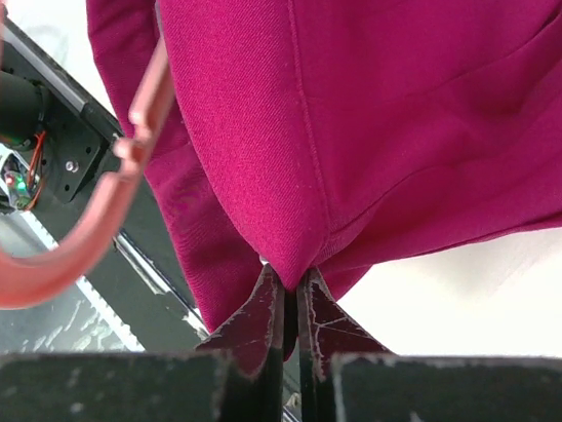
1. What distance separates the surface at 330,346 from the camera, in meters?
0.079
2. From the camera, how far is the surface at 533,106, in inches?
9.1
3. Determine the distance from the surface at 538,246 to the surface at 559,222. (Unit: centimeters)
2.2
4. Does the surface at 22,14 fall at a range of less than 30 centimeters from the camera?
nope
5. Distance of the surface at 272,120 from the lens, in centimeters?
12.4
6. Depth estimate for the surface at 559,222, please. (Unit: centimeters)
22.4
